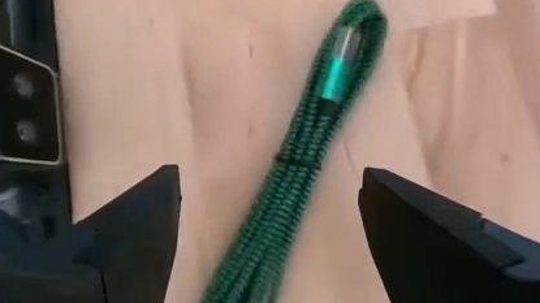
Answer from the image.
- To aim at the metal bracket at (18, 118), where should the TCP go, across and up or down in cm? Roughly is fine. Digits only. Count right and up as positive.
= (-8, +0)
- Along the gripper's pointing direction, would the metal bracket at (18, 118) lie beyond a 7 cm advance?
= no
